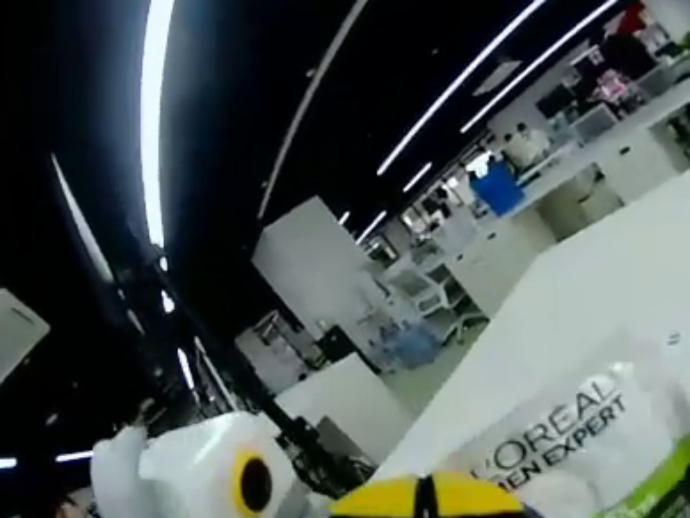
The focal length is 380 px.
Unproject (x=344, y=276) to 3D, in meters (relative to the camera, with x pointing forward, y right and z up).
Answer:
(4.700, -0.012, -0.221)

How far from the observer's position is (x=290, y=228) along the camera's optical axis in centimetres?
487.5

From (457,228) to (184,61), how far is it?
2453 mm

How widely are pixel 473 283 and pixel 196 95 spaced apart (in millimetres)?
2625

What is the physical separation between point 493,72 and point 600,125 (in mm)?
2646

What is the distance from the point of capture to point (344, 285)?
465.1cm

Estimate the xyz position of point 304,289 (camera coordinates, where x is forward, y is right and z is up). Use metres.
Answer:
(4.652, -0.504, -0.366)

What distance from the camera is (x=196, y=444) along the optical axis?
0.400ft

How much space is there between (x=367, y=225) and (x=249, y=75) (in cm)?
339.0

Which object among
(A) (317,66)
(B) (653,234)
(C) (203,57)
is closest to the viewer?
(B) (653,234)

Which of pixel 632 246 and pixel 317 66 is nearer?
pixel 632 246

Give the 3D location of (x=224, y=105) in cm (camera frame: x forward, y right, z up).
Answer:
(277.0, -102.4, 124.4)

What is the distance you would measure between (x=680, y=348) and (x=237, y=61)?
291.9 cm

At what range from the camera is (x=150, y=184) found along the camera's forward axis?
7.562 feet

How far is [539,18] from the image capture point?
3630mm

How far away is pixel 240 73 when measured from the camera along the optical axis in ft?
8.404

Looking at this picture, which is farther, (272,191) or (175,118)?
(272,191)

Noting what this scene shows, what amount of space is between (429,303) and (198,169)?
8.231 ft

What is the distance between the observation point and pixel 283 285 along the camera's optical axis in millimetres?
4695

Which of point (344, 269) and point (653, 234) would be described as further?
point (344, 269)

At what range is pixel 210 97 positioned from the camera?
258.2cm

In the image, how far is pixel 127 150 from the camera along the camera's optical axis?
211.0cm

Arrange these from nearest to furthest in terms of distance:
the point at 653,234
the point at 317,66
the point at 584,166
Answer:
1. the point at 653,234
2. the point at 584,166
3. the point at 317,66
